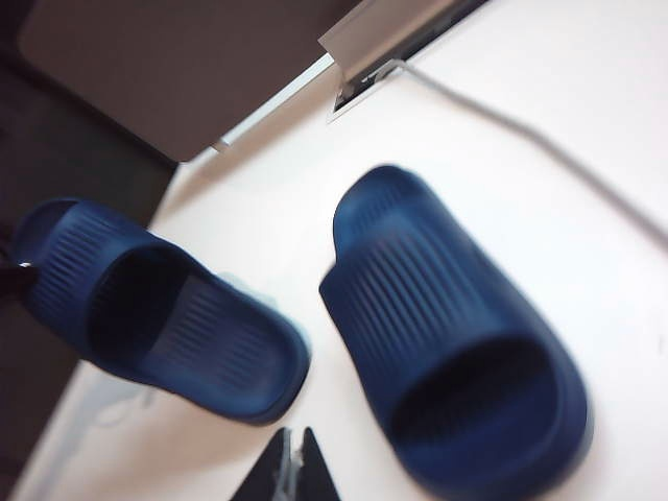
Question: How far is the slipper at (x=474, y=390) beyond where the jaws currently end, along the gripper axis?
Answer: 0.110 m

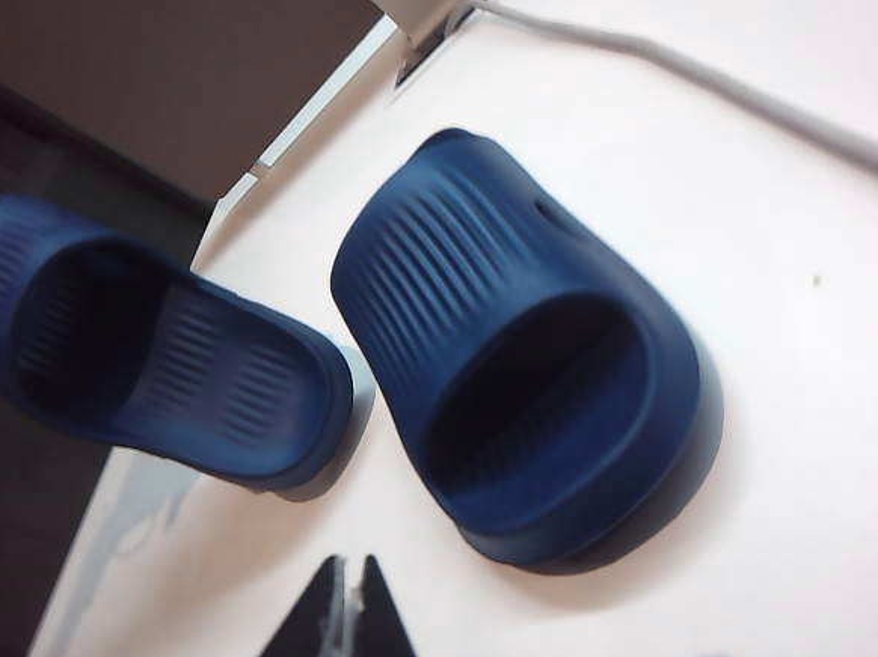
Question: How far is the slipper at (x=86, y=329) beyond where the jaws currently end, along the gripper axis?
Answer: 0.248 m

